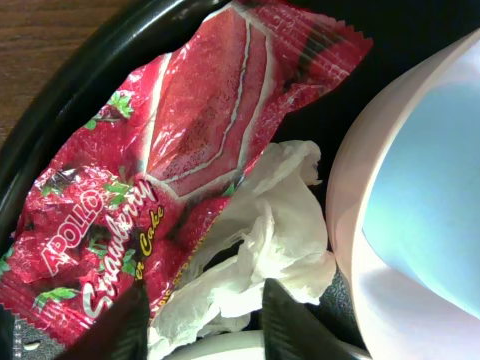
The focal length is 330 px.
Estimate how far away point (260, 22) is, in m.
0.092
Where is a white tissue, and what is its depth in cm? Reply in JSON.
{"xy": [270, 216], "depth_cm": 9.9}
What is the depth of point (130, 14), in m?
0.094
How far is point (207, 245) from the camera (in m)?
0.104
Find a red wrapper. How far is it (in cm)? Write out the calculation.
Position in the image: (134, 188)
Opposite edges: (103, 107), (225, 205)
Apparent span = sqrt((225 - 103)^2 + (205 - 107)^2) = 156 px
Physical span: about 4.8 cm
Depth = focal length * physical span / apparent span = 330 * 4.8 / 156 = 10.2 cm
